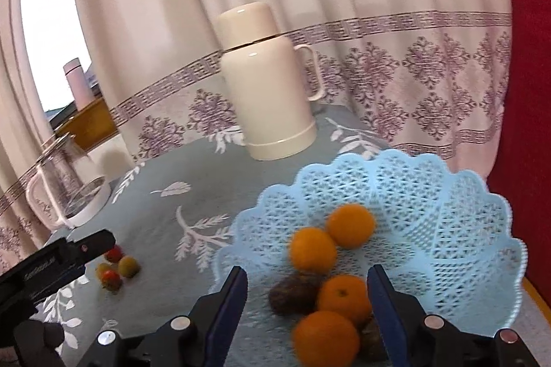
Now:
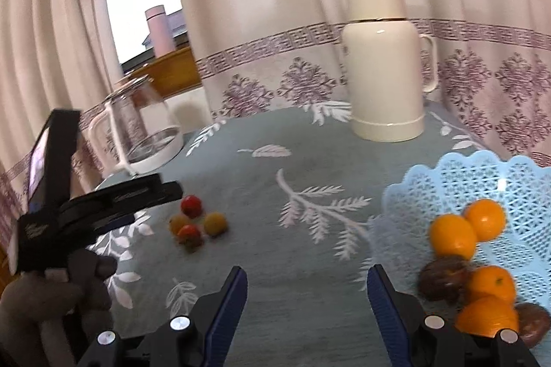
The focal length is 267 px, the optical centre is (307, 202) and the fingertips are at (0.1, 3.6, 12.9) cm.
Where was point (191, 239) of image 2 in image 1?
[111, 283]
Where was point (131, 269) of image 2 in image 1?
[74, 316]
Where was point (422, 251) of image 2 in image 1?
[284, 268]
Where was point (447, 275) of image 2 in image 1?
[281, 292]
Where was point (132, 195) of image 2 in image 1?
[40, 270]
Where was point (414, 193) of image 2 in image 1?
[272, 213]
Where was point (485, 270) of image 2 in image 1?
[331, 282]
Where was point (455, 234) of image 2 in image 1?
[306, 248]
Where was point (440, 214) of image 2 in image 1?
[303, 227]
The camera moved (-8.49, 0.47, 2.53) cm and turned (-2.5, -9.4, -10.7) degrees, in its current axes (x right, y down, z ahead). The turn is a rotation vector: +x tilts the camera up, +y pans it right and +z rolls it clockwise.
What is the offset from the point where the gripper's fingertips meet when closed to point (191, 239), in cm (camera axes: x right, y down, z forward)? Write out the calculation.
Match in image 1: (111, 283)
Lens distortion: too large to triangulate
Estimated depth: about 26.5 cm
Right of the camera: about -12.4 cm
Down from the camera: about 4.0 cm
Offset = (right, down, depth) - fingertips = (-12.4, 4.0, 26.5) - (0.1, 3.6, 12.9) = (-12.5, 0.4, 13.6) cm
Between the fingers? no
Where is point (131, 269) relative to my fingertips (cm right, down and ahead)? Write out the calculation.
Match in image 1: (74, 316)
Lens distortion: too large to triangulate
Estimated depth: about 25.8 cm
Right of the camera: about -20.9 cm
Down from the camera: about 8.0 cm
Offset = (right, down, depth) - fingertips = (-20.9, 8.0, 25.8) - (0.1, 3.6, 12.9) = (-21.0, 4.4, 12.9) cm
Between the fingers? no
